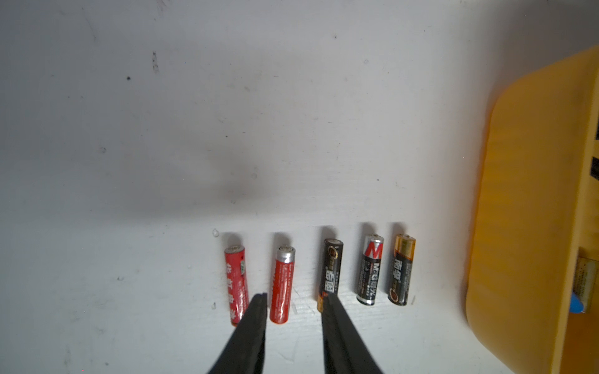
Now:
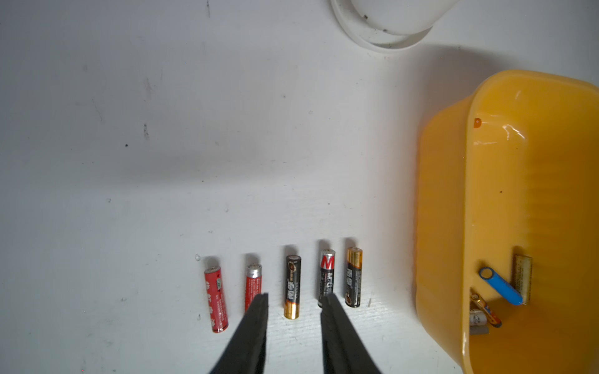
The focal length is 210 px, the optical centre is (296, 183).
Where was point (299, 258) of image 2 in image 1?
[340, 243]
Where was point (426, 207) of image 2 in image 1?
[495, 192]
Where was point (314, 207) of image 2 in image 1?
[361, 182]
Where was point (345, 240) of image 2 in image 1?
[393, 226]
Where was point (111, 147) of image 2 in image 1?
[107, 79]
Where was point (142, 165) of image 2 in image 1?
[148, 107]
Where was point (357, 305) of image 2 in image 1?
[403, 302]
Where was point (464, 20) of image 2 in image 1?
out of view
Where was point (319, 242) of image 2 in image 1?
[363, 225]
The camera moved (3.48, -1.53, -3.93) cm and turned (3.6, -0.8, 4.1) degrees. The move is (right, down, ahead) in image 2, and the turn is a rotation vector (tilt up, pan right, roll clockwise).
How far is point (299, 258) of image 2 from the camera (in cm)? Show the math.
In image 1: (340, 243)
Lens distortion: small
With the camera's turn undone = (340, 243) rotated by (-3.6, 0.8, -4.1) degrees = (349, 254)
Disparity in x = 349 − 299 = 50 px
Pixels from centre = 349 − 296 = 53 px
Depth = (focal length × move right − pixels from centre × move ahead) ÷ disparity = (210 × 3.48 − 53 × (-3.93)) ÷ 50 = (730.8 − (-208.29)) ÷ 50 = 939.09 ÷ 50 = 18.8 cm
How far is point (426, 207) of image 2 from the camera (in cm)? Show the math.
In image 1: (495, 192)
Lens distortion: small
With the camera's turn undone = (495, 192) rotated by (-3.6, 0.8, -4.1) degrees = (502, 191)
Disparity in x = 502 − 426 = 76 px
Pixels from centre = 502 − 296 = 206 px
Depth = (focal length × move right − pixels from centre × move ahead) ÷ disparity = (210 × 3.48 − 206 × (-3.93)) ÷ 76 = (730.8 − (-809.58)) ÷ 76 = 1540.38 ÷ 76 = 20.3 cm
